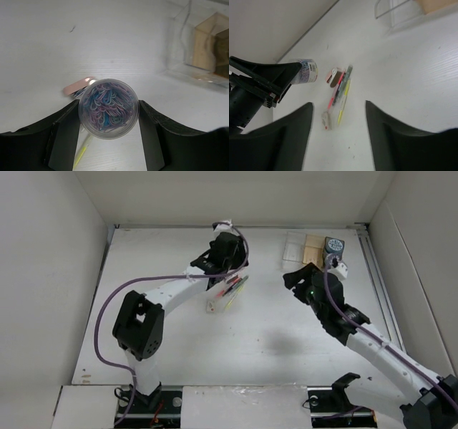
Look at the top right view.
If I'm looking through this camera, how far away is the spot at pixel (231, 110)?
22.7 cm
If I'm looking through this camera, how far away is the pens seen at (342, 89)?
42.9 cm
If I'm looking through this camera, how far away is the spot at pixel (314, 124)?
51.2 cm
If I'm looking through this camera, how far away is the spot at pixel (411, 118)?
29.2 cm
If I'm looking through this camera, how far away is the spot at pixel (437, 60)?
27.2 cm
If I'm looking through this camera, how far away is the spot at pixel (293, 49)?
70.1 cm
